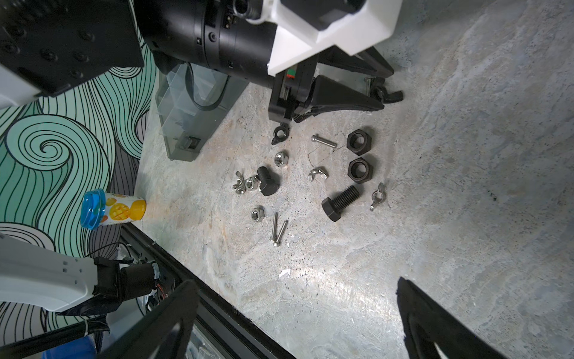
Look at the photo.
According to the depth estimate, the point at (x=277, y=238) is 27.8 cm from the camera.
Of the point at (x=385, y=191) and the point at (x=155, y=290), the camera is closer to the point at (x=385, y=191).
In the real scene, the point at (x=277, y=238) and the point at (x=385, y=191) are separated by 14.9 cm, point to point.
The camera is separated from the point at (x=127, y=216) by 54.4 cm.
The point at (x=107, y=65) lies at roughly 14.3 cm from the camera.
